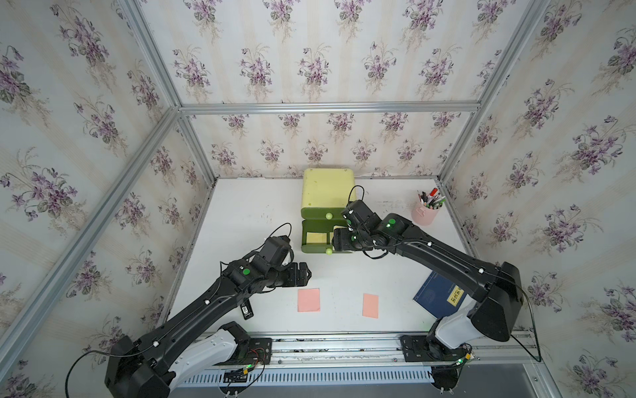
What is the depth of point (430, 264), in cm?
50.0
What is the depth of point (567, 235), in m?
0.69
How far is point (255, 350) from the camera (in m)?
0.74
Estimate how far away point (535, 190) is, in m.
0.78
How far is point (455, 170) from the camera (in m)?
1.19
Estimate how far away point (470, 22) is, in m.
0.79
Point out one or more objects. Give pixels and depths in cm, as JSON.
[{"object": "small pink sticky note", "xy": [370, 301], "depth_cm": 85.4}, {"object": "large pink sticky note", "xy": [308, 300], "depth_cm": 84.7}, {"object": "pink pen holder cup", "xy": [421, 215], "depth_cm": 99.8}, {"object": "dark blue notebook", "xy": [433, 296], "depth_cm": 84.7}, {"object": "pens in cup", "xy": [433, 200], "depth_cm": 101.5}]
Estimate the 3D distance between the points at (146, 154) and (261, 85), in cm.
46.2
